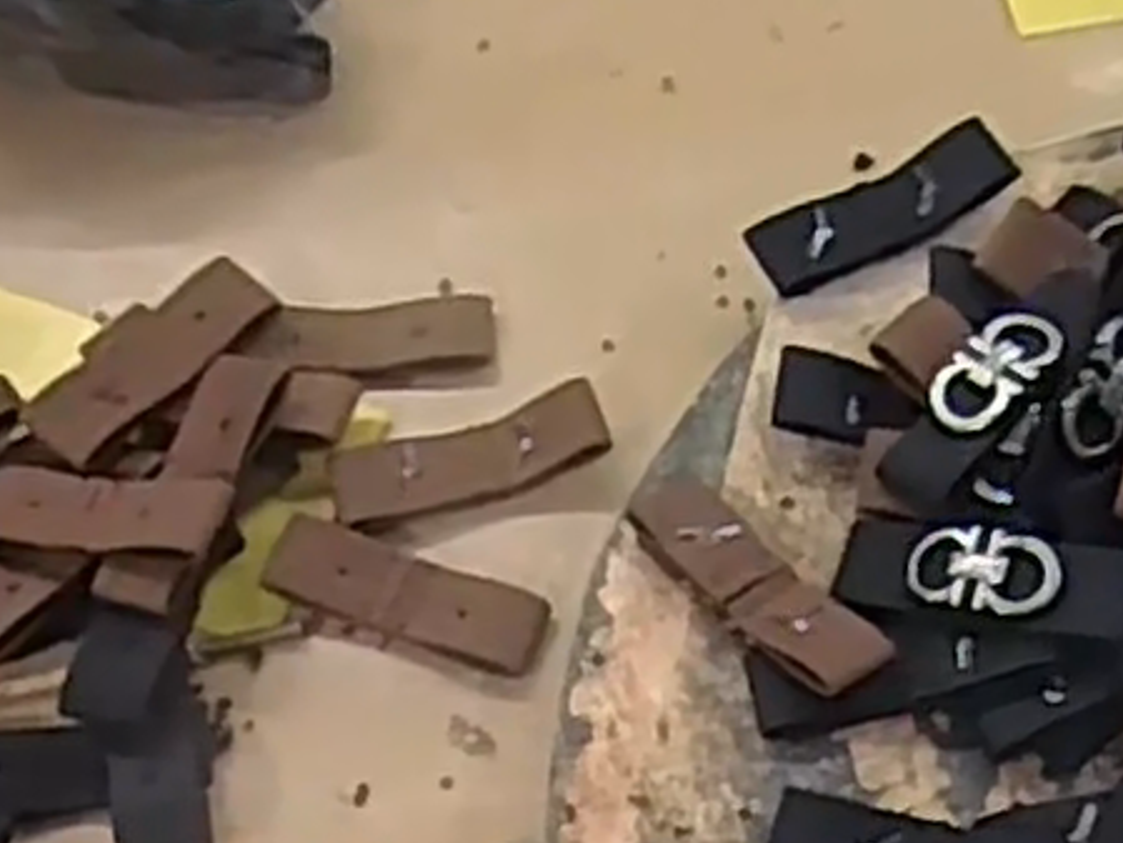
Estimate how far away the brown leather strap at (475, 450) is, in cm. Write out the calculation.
Edge pixels: (333, 501), (604, 418)
True span: about 6.4 cm
Span in pixels = sqrt((604 - 333)^2 + (501 - 418)^2) = 283 px
Focal length: about 1760 px
Distance from the camera = focal length * true span / span in pixels = 1760 * 6.4 / 283 = 39.8 cm
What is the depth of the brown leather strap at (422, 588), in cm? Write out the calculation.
Edge pixels: (272, 549), (542, 646)
True span: about 6.3 cm
Span in pixels = sqrt((542 - 272)^2 + (646 - 549)^2) = 287 px
Distance from the camera = focal length * true span / span in pixels = 1760 * 6.3 / 287 = 38.6 cm
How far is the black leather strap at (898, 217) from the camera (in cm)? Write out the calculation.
Edge pixels: (761, 272), (1007, 151)
True span: about 6.2 cm
Span in pixels = sqrt((1007 - 761)^2 + (272 - 151)^2) = 274 px
Distance from the camera = focal length * true span / span in pixels = 1760 * 6.2 / 274 = 39.8 cm
